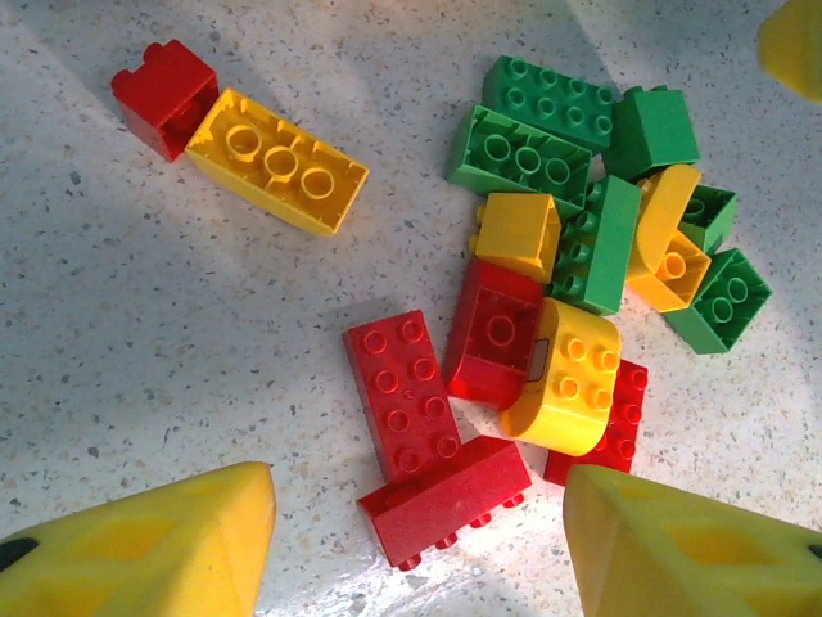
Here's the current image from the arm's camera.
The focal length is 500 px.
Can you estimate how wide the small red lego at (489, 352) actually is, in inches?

1.4 in

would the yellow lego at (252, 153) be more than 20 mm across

Yes

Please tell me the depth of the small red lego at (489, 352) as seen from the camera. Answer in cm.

21.2 cm

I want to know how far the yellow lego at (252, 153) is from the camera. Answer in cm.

19.4 cm

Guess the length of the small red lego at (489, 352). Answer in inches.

2.3 in

